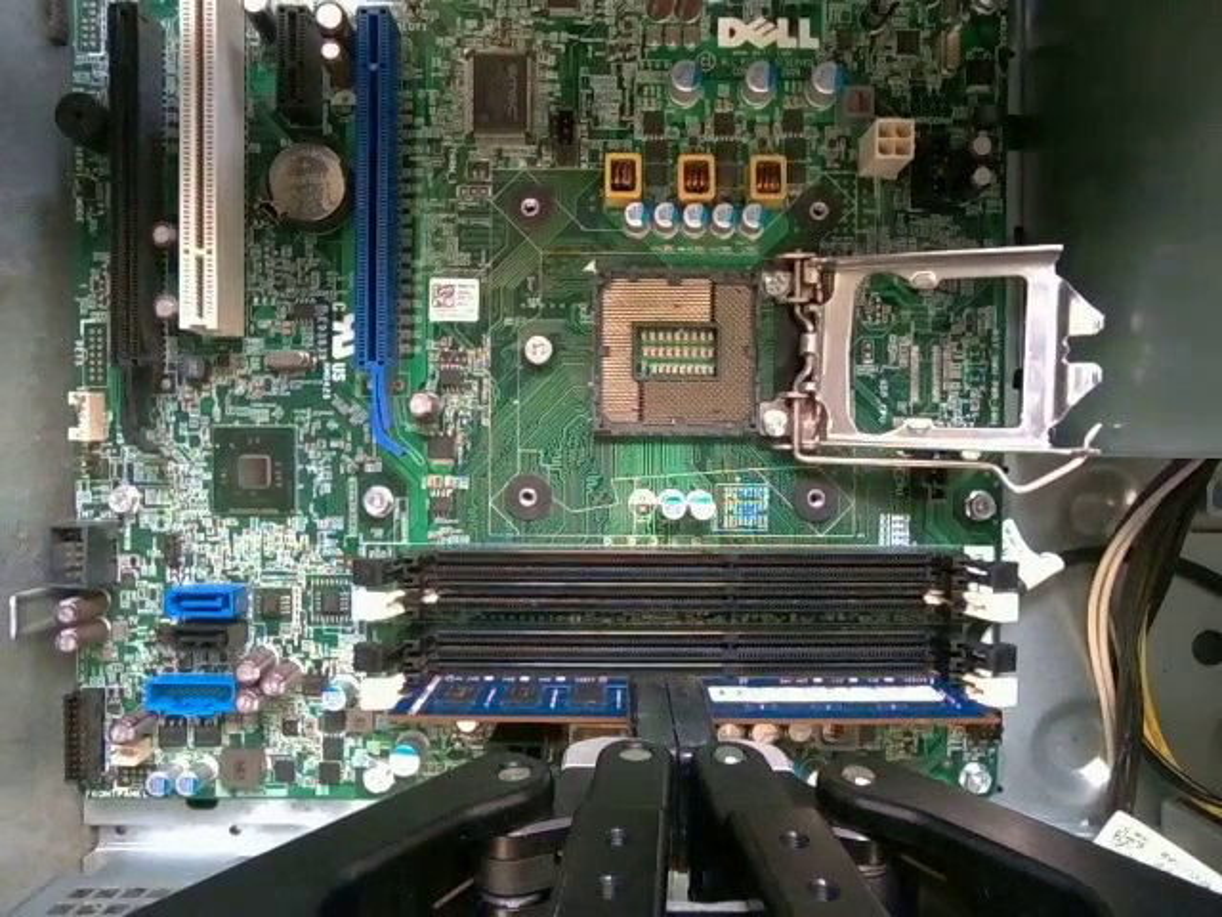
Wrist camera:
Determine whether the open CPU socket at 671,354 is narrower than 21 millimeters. nope
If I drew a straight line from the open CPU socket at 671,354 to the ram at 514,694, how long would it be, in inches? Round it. 4 inches
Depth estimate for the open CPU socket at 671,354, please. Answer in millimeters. 196 millimeters
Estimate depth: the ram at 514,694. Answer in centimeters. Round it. 18 centimeters
